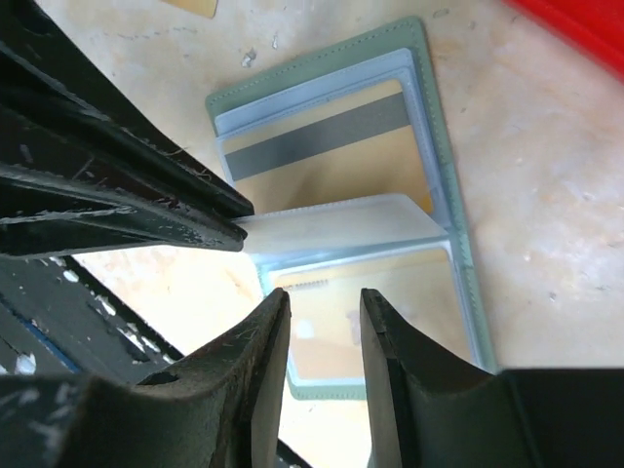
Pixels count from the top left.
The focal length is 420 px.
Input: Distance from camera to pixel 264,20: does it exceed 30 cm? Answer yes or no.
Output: no
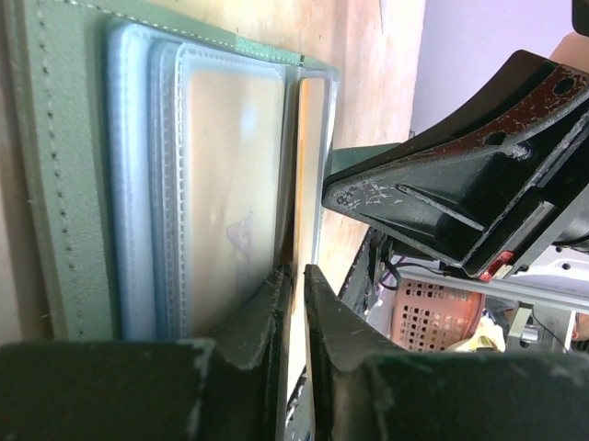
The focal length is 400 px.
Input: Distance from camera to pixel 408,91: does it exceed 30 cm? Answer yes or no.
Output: yes
